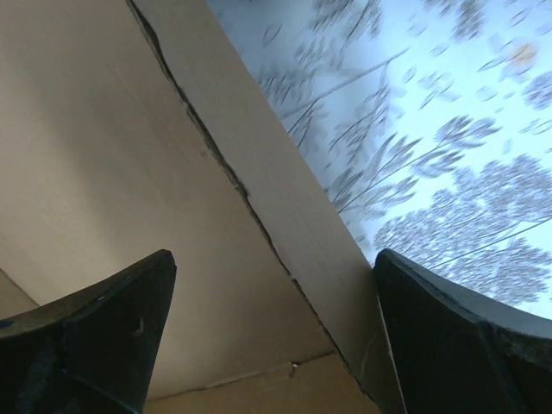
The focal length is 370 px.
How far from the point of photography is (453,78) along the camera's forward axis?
0.185m

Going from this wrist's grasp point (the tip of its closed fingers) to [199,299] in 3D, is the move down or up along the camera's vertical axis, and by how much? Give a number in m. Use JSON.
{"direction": "down", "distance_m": 0.031}

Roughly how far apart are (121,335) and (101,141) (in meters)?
0.107

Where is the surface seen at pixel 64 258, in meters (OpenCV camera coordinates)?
(-0.118, 0.029, 0.206)

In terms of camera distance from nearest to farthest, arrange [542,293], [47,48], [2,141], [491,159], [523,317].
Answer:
[523,317], [47,48], [2,141], [491,159], [542,293]

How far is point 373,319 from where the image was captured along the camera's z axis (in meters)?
0.130

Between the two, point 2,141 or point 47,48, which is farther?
point 2,141

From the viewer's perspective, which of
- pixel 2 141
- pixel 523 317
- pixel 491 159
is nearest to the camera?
pixel 523 317

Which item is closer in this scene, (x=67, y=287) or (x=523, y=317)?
(x=523, y=317)

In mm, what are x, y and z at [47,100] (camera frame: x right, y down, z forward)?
(-104, -48, 168)

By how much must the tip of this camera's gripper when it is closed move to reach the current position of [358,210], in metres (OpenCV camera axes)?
(0.046, -0.018, 0.055)

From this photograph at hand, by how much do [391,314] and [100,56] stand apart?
15.5 centimetres

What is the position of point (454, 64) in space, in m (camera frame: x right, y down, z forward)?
(0.087, -0.070, 0.183)

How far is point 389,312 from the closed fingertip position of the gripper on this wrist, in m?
0.048

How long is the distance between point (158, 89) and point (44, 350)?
4.74 inches

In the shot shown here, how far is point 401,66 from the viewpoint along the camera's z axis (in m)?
0.181

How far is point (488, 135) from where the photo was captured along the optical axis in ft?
0.640

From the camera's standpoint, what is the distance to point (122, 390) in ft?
0.329

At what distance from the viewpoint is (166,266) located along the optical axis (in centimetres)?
14.0

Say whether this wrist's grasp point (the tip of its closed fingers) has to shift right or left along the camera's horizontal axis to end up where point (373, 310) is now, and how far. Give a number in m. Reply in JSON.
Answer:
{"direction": "right", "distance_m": 0.035}

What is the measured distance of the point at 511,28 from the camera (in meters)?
0.179

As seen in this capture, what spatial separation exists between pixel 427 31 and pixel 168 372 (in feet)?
0.786

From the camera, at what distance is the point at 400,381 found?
0.397 ft

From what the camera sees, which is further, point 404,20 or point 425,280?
point 404,20

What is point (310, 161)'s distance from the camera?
19.3cm

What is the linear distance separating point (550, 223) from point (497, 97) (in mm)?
84

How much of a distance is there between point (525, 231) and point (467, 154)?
63 mm
